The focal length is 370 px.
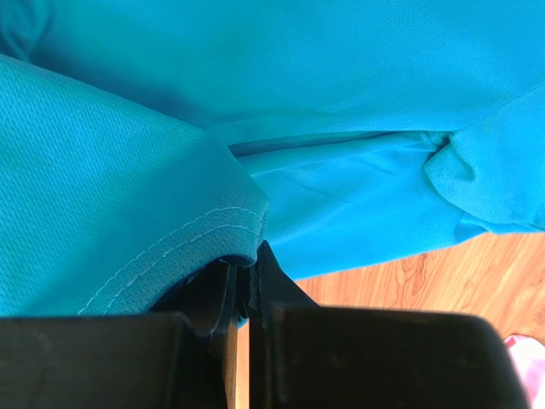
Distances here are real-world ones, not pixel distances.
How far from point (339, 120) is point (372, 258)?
114 mm

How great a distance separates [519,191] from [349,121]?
0.478 feet

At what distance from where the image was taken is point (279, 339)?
0.04 m

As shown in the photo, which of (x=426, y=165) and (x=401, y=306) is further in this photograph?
(x=401, y=306)

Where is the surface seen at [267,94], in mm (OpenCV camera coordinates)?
(-3, -54, 180)

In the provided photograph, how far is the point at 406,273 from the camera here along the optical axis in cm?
31.3

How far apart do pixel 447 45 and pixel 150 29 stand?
0.14 meters

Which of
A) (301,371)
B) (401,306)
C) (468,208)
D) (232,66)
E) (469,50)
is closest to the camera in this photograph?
(301,371)

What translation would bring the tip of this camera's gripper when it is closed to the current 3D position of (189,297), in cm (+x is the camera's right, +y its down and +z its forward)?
(-0.6, 0.5, -6.5)

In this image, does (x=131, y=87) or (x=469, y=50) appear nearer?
(x=131, y=87)

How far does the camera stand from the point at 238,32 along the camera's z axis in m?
0.16

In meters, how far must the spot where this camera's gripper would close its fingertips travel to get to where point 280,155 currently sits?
0.07

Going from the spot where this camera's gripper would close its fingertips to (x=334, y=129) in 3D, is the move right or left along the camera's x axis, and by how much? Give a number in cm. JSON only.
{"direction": "right", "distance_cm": 4.6}

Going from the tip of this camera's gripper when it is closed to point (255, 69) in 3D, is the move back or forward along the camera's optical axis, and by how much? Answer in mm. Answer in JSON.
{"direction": "forward", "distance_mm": 22}

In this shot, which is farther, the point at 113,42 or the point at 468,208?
the point at 468,208

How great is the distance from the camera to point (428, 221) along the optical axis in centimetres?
26.7

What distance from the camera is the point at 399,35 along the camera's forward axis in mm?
181

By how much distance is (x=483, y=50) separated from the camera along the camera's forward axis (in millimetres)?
199

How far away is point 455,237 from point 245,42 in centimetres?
21.5

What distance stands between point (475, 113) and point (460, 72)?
0.03m

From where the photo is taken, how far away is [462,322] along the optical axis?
35 millimetres

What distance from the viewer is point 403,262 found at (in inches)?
11.87

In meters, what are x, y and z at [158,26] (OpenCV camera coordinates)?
(-0.048, -0.074, 0.148)

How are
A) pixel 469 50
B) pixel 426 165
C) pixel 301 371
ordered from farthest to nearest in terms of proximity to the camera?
pixel 426 165, pixel 469 50, pixel 301 371

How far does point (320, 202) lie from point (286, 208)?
2.2 cm

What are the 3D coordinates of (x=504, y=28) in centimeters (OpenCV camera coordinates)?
(11.9, -9.1, 19.6)

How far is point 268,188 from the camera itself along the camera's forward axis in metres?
0.21
